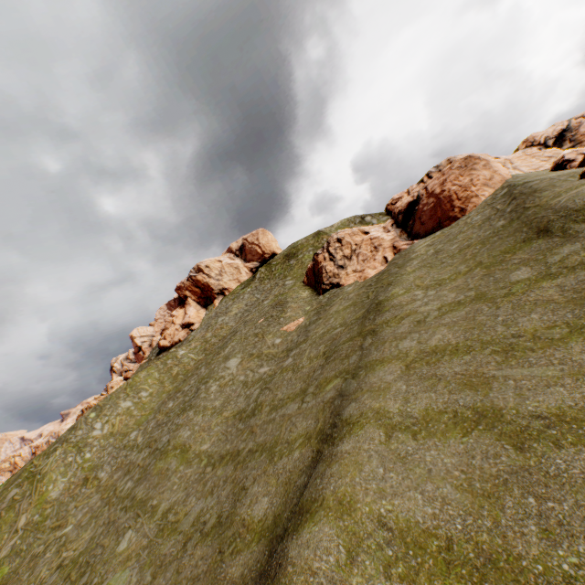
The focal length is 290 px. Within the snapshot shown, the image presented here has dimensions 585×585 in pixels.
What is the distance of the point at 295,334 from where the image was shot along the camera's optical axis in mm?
26781

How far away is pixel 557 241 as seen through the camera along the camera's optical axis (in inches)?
473

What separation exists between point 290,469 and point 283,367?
1059cm

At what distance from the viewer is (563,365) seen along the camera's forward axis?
7.59m

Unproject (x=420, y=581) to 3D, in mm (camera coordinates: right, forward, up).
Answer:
(2294, 5262, -5204)

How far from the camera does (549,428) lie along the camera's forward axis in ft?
21.0

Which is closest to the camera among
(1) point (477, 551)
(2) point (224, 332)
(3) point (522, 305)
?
(1) point (477, 551)

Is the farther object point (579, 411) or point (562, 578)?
point (579, 411)

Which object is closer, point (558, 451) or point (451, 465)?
point (558, 451)

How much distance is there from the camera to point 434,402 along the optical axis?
8789 mm

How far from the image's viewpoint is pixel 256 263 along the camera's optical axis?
67.6m

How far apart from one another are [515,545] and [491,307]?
827 centimetres

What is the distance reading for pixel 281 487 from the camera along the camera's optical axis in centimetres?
1019

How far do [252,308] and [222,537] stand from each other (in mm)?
36481

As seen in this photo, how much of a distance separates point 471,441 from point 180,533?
12433 mm

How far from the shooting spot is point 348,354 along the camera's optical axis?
15.2m

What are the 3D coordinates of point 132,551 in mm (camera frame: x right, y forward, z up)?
(-7391, 13477, -11939)

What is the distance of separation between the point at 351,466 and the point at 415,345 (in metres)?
5.80

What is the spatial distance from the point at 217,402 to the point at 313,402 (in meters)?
12.0

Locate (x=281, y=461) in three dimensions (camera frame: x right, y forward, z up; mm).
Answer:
(-454, 11633, -6707)

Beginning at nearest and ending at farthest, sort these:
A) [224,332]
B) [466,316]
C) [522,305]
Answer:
[522,305]
[466,316]
[224,332]

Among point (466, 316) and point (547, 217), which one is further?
point (547, 217)

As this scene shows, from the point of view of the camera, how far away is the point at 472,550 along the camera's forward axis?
17.4ft
